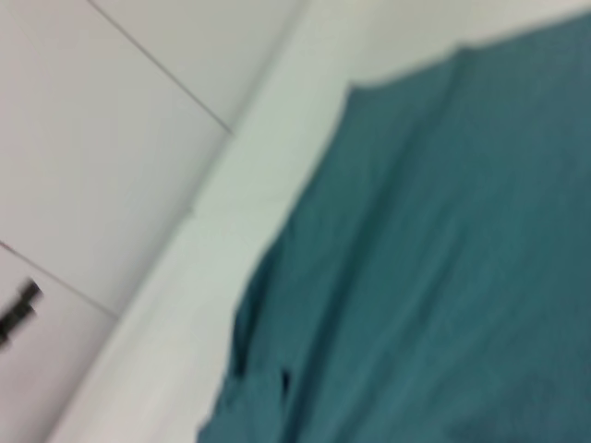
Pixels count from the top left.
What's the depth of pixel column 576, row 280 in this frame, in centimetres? Around 35.0 cm.
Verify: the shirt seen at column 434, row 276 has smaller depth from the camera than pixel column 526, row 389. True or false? False.
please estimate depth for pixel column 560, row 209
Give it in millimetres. Around 396 mm.
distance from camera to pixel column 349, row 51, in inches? Around 35.5 in.
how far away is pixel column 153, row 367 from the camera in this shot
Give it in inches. Around 28.2 in.
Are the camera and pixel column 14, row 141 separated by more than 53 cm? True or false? True.
